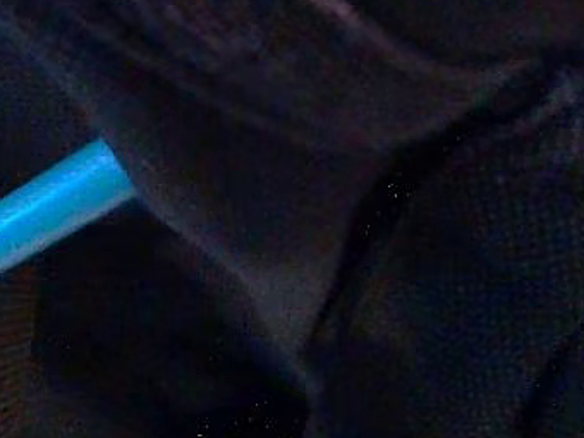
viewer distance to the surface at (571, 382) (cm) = 9.0
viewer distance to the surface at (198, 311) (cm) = 10.2
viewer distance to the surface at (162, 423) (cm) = 11.9
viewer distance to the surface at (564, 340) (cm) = 8.6
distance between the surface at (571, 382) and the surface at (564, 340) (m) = 0.008
